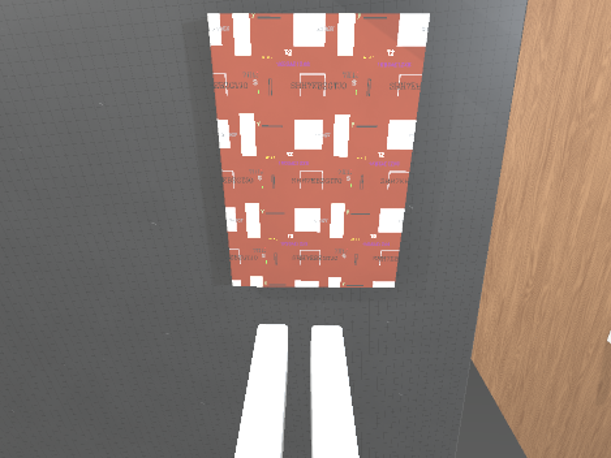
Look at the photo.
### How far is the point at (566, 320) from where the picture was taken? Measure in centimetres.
Estimated at 144.0 cm.

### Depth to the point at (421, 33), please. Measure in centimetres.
It's about 26.5 cm away.

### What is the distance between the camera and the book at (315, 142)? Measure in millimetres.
Maybe 300 mm.

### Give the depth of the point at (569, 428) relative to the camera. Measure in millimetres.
I'd say 1713 mm.

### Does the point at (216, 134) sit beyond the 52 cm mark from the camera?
no

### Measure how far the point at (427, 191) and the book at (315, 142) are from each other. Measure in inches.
Close to 4.8 in.

